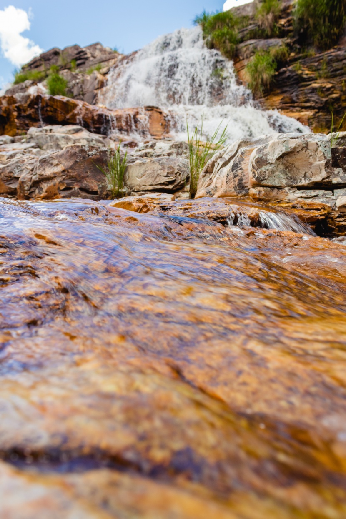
The estimate for the length of the green grass clump at column 201, row 151 is 0.71 m.
The image puts the green grass clump at column 201, row 151 at a depth of 3.31 m.
